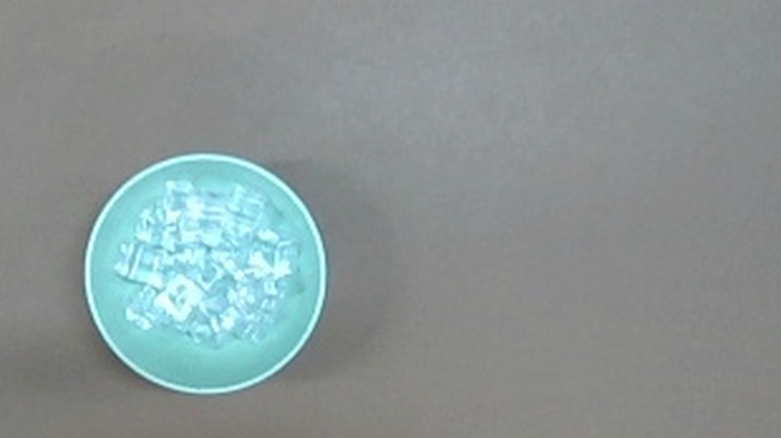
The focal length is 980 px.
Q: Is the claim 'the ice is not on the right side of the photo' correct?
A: Yes
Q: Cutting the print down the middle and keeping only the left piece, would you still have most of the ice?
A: Yes
